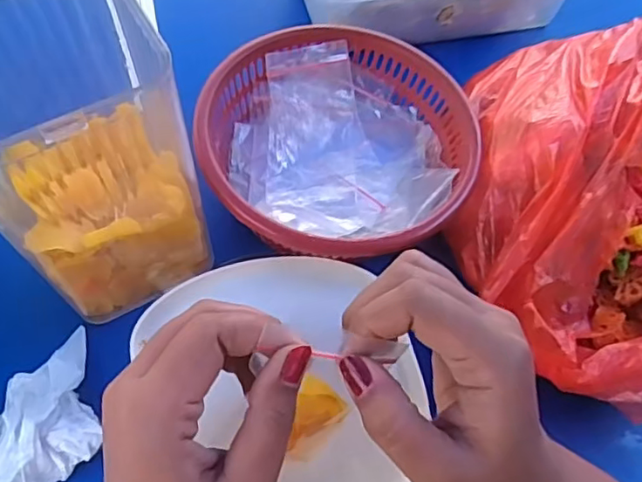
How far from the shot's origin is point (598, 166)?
36.1 centimetres

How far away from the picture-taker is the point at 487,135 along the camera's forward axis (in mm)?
385

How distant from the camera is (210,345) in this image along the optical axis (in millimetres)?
211

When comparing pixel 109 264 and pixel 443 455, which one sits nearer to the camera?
pixel 443 455

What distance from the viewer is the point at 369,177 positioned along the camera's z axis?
404 mm

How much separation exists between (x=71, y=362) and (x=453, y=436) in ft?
0.762

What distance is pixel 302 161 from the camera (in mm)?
408

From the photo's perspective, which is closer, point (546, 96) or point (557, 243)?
point (557, 243)

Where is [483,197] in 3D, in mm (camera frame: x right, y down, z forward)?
(100, -26, 368)

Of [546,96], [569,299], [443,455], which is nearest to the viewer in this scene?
[443,455]

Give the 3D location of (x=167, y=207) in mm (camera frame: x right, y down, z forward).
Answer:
(-85, -18, 308)

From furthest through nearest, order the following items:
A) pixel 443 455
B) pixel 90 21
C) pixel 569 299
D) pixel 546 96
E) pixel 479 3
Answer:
pixel 479 3
pixel 546 96
pixel 569 299
pixel 90 21
pixel 443 455

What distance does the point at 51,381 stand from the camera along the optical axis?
1.076 feet

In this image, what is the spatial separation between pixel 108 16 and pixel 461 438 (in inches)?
10.56

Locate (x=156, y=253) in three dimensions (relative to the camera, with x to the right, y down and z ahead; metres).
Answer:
(-0.097, 0.008, 0.327)

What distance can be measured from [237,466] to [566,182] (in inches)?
9.99

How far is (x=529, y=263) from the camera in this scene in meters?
0.343

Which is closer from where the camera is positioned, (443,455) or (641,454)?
(443,455)

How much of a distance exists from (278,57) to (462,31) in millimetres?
188

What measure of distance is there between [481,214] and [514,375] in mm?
163

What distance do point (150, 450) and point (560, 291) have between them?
247 mm

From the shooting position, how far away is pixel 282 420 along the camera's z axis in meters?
0.219

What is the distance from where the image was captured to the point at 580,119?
0.362 m
